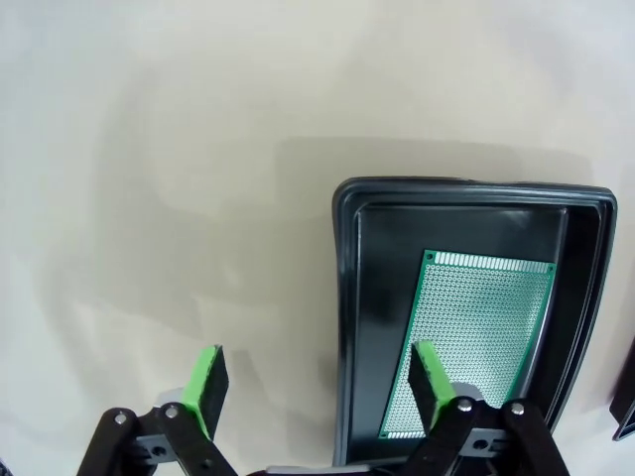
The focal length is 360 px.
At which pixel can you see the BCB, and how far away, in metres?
(481, 337), 0.175 metres

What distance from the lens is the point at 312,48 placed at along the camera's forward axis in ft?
0.447

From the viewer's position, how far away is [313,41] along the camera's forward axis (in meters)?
0.135

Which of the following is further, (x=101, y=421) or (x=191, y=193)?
(x=191, y=193)

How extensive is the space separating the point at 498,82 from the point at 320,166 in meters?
0.094

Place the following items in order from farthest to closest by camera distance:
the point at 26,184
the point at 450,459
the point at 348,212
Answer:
the point at 26,184
the point at 348,212
the point at 450,459

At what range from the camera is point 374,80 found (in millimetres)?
141

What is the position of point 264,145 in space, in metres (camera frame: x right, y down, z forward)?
(-0.023, -0.041, 0.147)

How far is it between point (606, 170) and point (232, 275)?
0.694ft

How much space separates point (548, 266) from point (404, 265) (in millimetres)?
84

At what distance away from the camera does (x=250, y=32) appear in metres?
0.133

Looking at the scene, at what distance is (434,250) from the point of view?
0.161 metres

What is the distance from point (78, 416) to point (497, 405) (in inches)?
11.10

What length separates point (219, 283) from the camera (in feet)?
0.535

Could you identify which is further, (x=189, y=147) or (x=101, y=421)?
(x=189, y=147)

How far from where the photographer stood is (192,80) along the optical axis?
0.138m

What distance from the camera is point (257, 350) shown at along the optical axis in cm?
17.4

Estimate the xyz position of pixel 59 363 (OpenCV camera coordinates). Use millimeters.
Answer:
(-166, 78, 176)
